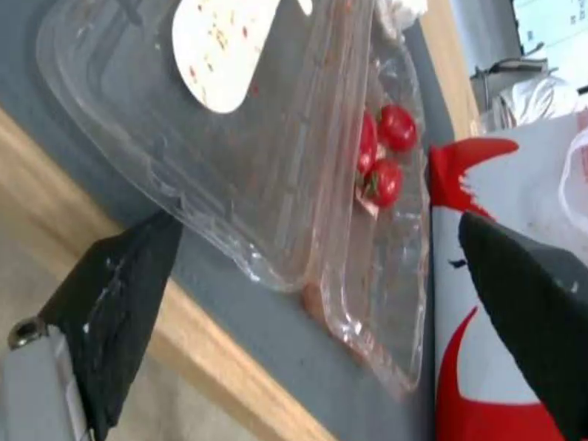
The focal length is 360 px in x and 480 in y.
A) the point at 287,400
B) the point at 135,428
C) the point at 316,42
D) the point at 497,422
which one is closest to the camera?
the point at 287,400

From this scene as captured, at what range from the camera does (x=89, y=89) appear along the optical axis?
102 mm

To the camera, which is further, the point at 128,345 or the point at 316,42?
the point at 316,42

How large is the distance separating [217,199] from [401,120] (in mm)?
157

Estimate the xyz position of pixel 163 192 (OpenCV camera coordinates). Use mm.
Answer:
(-44, -7, 121)

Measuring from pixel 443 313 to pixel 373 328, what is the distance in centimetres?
12.7

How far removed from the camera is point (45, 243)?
10.3 cm

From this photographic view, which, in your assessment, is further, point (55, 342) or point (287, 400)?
point (287, 400)

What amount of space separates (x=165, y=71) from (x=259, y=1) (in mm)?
66

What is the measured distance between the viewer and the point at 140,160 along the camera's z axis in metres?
0.113

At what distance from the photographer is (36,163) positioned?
9.3cm

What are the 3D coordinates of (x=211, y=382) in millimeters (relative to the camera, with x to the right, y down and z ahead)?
(-31, 45, 133)

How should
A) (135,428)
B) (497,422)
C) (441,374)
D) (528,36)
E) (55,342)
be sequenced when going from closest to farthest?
(55,342) < (497,422) < (441,374) < (135,428) < (528,36)

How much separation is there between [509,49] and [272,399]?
314.1cm

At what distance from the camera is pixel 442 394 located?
0.945ft

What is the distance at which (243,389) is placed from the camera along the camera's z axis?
14.0cm

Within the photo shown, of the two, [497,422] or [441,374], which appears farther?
[441,374]

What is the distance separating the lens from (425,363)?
0.294m

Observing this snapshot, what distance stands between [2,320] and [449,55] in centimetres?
91.9

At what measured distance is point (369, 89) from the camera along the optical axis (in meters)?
0.258

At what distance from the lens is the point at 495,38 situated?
263.6 centimetres

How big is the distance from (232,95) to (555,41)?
3082mm

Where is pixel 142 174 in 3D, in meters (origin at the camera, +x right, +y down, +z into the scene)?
(-0.048, -0.011, 0.114)
